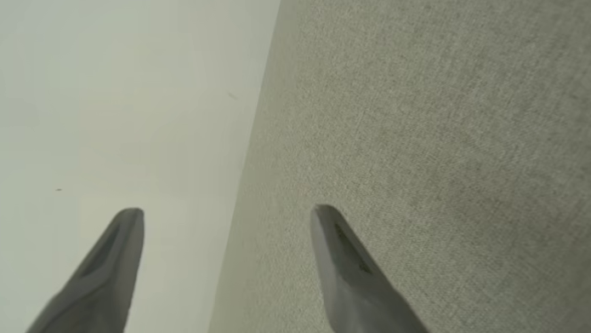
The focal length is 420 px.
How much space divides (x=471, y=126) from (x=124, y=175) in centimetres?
58.3

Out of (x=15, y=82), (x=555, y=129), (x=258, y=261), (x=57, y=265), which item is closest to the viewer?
(x=555, y=129)

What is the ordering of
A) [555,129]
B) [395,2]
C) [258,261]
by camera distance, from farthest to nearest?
[258,261]
[395,2]
[555,129]

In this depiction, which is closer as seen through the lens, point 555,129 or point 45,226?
point 555,129

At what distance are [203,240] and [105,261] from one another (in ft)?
2.170

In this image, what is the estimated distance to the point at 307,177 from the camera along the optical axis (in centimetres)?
27.4

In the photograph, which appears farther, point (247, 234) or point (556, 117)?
point (247, 234)

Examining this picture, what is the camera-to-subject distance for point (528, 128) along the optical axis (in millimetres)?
139

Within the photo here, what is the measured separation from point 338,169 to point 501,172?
0.103 meters

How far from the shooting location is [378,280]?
85 millimetres

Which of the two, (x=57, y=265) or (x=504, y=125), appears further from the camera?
(x=57, y=265)

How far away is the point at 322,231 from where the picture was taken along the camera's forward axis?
0.101 metres

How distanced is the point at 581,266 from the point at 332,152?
0.471ft

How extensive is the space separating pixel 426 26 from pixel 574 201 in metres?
0.094

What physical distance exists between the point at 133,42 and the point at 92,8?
6.3 cm

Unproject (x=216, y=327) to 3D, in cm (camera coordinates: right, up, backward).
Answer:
(-9.7, -20.1, -49.3)

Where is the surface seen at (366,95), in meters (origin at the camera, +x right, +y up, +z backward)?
(0.035, 0.035, -0.221)

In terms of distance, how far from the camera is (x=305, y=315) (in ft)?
0.839

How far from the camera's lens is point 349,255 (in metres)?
0.092

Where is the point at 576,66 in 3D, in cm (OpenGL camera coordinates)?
(7.9, 2.8, -12.8)

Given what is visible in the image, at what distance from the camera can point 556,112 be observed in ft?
0.433

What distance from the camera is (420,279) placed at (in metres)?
0.174

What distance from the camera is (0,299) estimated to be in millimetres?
692
